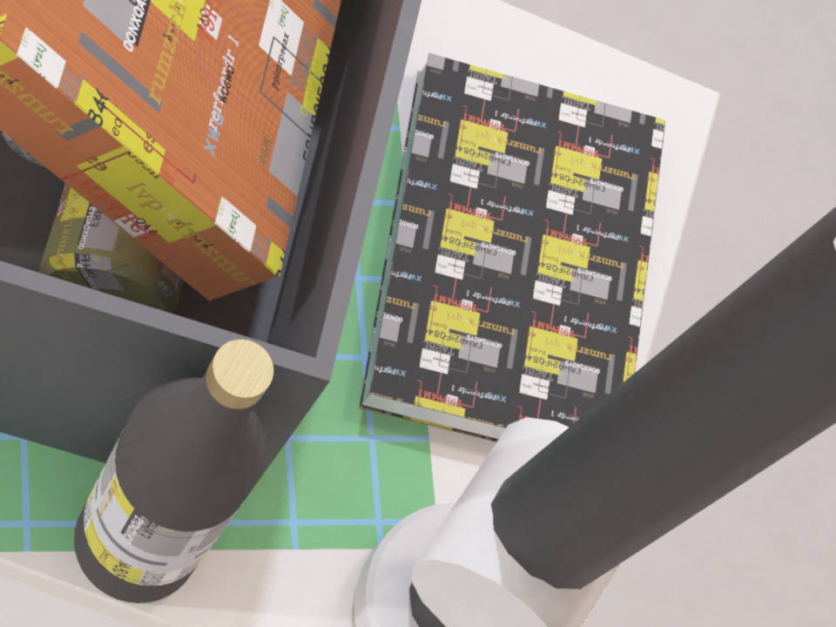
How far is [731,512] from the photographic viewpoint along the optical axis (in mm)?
2459

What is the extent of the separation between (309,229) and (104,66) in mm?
236

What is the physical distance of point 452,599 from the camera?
129.9 cm

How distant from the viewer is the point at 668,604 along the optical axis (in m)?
2.400

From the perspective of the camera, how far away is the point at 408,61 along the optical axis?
5.225 feet

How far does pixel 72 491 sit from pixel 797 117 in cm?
144.1

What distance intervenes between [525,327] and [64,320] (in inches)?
14.50

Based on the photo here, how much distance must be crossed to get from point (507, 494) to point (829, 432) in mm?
1330

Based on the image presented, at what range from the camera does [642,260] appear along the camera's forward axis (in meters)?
1.554

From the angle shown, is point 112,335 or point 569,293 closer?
point 112,335

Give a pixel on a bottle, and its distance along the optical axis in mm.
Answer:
(176, 477), 1220 mm

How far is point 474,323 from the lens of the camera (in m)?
1.503

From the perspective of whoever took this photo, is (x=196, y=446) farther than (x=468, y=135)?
No

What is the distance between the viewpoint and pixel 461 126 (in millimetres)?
1554

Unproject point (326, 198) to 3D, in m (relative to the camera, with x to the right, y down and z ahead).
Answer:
(-0.055, -0.068, 1.414)

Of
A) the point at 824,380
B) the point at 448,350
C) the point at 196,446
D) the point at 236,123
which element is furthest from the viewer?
the point at 448,350

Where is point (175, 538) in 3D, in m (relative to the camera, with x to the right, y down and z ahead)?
(-0.131, 0.122, 1.280)

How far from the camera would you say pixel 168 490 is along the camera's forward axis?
1227 mm
